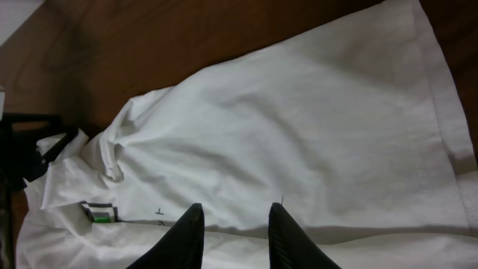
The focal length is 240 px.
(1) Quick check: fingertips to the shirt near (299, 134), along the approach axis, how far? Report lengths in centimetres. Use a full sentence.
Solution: Along the tool axis, the shirt near (299, 134) sits beyond the tool tip by 12.8 centimetres.
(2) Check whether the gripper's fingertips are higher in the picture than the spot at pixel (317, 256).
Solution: Yes.
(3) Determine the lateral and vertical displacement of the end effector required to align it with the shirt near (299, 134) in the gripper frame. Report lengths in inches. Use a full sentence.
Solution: In the gripper's own frame, pointing the fingers straight at the shirt near (299, 134) calls for a shift of 2.2 inches right and 0.8 inches down.
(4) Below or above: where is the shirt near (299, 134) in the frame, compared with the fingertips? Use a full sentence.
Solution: In the frame, the shirt near (299, 134) is above the fingertips.
